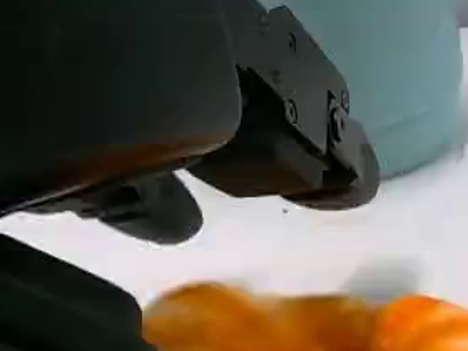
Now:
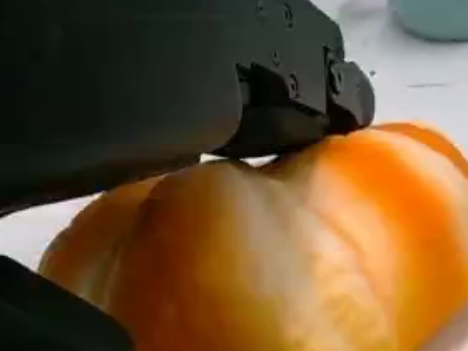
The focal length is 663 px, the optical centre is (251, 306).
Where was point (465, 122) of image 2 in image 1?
[369, 257]
